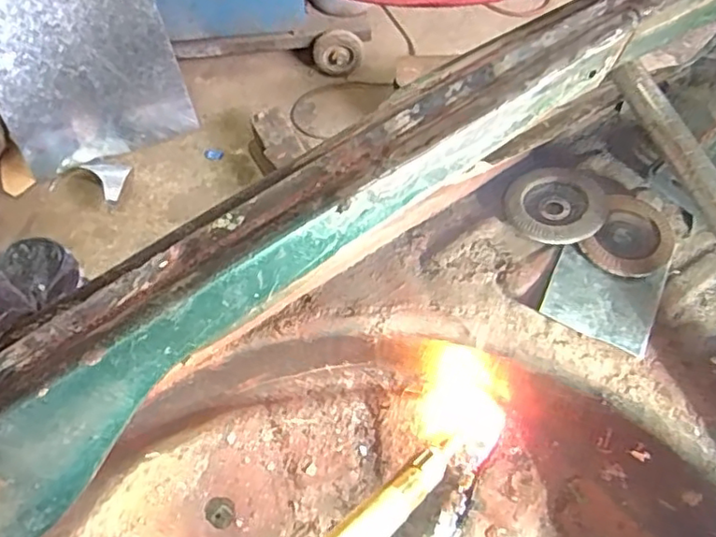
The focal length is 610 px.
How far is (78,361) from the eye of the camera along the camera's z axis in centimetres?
23.0

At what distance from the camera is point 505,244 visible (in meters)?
0.539

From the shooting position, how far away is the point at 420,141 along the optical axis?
0.931 feet

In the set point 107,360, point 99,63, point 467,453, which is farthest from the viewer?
point 99,63

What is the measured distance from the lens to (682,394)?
0.473 m

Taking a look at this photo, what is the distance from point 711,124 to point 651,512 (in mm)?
350

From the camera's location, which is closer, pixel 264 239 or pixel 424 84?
pixel 264 239

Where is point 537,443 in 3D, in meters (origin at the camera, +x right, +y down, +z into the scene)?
(0.171, 0.167, 0.579)

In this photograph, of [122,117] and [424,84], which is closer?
[424,84]

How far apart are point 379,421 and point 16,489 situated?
0.405m

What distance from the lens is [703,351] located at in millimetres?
494

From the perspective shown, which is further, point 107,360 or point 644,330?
point 644,330

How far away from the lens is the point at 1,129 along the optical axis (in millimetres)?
1629

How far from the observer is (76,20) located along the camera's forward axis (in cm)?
158.0

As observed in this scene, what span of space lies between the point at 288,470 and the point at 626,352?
0.324 metres

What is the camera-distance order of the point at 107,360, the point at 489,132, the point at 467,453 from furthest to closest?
the point at 467,453, the point at 489,132, the point at 107,360

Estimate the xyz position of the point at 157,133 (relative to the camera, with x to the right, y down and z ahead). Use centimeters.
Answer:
(-58.7, -39.6, 178.3)

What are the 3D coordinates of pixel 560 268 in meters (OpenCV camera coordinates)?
(0.175, 0.000, 0.527)

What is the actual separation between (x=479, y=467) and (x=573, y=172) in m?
0.292

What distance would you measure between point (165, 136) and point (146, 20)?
12.53 inches

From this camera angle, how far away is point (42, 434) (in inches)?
9.19

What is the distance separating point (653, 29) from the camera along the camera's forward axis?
34.1cm
